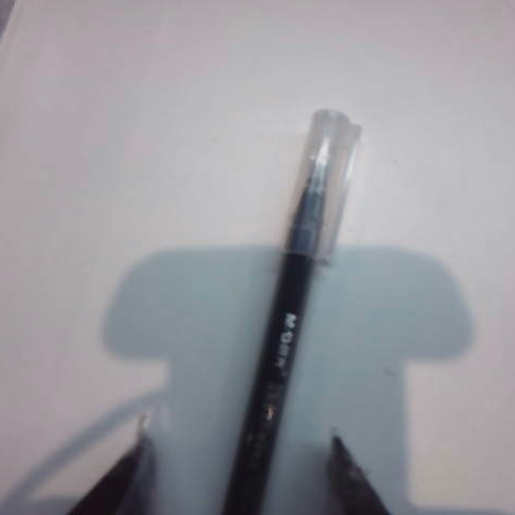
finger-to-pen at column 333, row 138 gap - 7.5 centimetres
